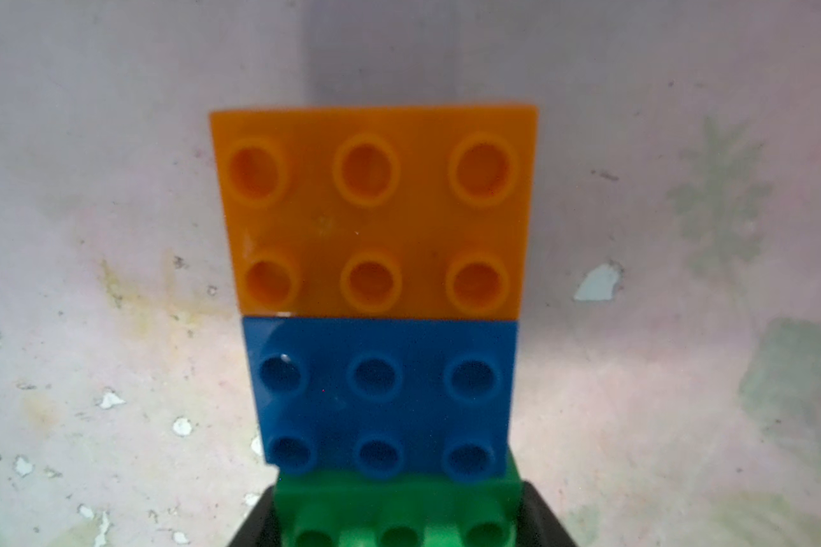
### At what distance from the camera does the green lego brick at pixel column 409, row 539 appear? No need to be exact. Use a full sentence.
The depth of the green lego brick at pixel column 409, row 539 is 8 centimetres.

